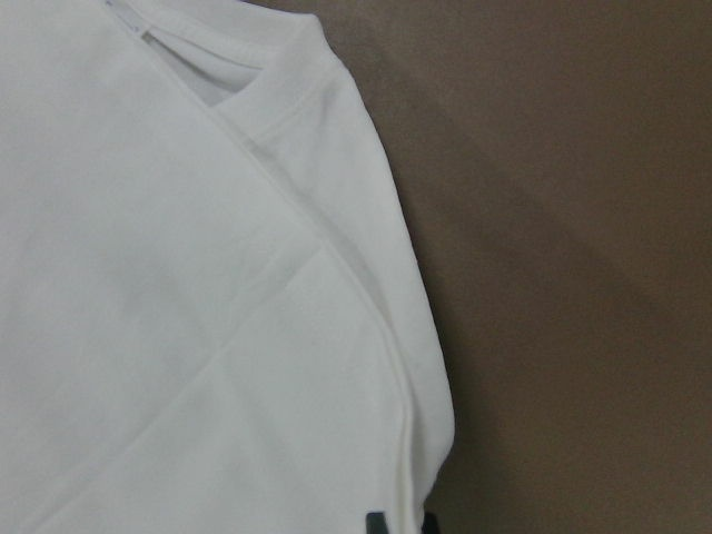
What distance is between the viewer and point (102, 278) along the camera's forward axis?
232mm

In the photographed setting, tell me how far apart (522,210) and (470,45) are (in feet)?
0.233

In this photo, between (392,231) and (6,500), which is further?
(6,500)

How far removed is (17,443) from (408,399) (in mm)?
185

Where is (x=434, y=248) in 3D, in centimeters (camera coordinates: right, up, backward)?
(3.1, 0.7, -20.5)

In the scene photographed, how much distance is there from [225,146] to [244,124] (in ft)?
0.042

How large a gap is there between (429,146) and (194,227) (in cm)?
10.7

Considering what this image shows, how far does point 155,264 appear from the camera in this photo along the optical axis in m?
0.227

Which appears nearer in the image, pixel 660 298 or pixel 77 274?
pixel 660 298

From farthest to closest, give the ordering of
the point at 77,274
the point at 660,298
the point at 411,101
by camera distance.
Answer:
1. the point at 77,274
2. the point at 411,101
3. the point at 660,298

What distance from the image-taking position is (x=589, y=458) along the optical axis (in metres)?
0.189

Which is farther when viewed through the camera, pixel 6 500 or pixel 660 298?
pixel 6 500

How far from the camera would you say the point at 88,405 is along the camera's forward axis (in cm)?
22.8

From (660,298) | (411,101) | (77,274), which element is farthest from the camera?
(77,274)

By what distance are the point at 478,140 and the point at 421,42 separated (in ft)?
0.158

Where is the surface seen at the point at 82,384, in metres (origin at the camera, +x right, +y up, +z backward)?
(-0.123, -0.053, -0.230)

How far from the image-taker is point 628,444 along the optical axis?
0.186m

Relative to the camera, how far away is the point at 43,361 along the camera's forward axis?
23.5 cm

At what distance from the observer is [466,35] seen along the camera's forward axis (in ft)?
0.685

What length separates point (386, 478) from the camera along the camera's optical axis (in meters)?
0.172

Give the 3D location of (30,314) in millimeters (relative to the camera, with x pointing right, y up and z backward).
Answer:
(-152, -23, -238)

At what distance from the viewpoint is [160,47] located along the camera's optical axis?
23.3 cm

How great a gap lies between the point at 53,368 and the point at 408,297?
0.166 m
